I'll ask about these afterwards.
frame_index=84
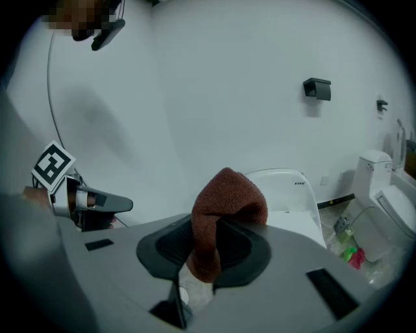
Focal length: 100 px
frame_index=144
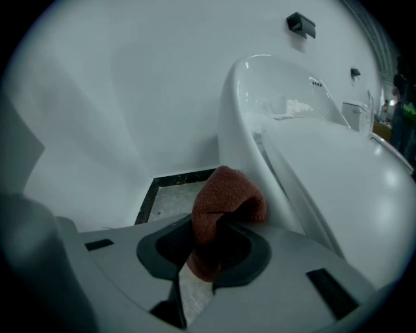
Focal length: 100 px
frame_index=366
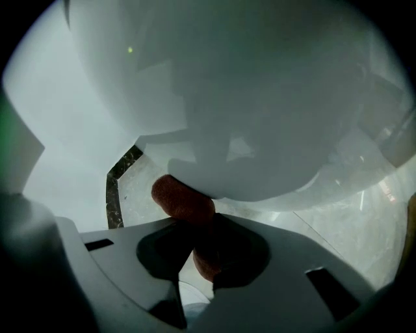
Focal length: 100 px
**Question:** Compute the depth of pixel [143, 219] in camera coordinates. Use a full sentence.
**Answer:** From the viewpoint of this photo, pixel [143, 219] is 368 mm away.

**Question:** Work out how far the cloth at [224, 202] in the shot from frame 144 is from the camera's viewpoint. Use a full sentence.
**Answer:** Relative to the camera, the cloth at [224, 202] in the shot from frame 144 sits at a depth of 78 mm.

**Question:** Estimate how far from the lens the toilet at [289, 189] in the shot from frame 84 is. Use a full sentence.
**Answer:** The toilet at [289, 189] in the shot from frame 84 appears at a camera distance of 373 mm.

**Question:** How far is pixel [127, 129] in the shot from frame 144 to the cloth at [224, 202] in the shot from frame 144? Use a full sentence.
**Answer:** The 3D distance between pixel [127, 129] in the shot from frame 144 and the cloth at [224, 202] in the shot from frame 144 comes to 673 mm.

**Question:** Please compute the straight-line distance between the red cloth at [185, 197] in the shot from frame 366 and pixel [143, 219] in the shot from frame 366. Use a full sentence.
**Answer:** The straight-line distance between the red cloth at [185, 197] in the shot from frame 366 and pixel [143, 219] in the shot from frame 366 is 450 mm.

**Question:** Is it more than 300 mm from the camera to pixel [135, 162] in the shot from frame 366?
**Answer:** Yes.

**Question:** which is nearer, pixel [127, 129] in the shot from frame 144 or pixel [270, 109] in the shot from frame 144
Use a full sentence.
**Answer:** In the depth comparison of pixel [127, 129] in the shot from frame 144 and pixel [270, 109] in the shot from frame 144, the closer one is pixel [270, 109] in the shot from frame 144.

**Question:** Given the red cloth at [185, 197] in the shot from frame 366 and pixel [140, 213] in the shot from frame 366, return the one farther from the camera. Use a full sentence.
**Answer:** Between pixel [140, 213] in the shot from frame 366 and the red cloth at [185, 197] in the shot from frame 366, the one that lies farther from the camera is pixel [140, 213] in the shot from frame 366.

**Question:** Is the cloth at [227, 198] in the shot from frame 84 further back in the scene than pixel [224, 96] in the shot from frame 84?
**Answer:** No.

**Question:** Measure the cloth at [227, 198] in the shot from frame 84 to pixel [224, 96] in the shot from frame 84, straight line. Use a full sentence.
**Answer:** Pixel [224, 96] in the shot from frame 84 lies at a distance from the cloth at [227, 198] in the shot from frame 84 of about 707 mm.

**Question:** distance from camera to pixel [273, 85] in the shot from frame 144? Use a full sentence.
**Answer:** From where the picture was taken, pixel [273, 85] in the shot from frame 144 is about 168 mm away.

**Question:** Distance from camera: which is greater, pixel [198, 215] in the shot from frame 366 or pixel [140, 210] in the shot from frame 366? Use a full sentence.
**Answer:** Ranking pixel [198, 215] in the shot from frame 366 and pixel [140, 210] in the shot from frame 366 by depth, the farther comes out as pixel [140, 210] in the shot from frame 366.

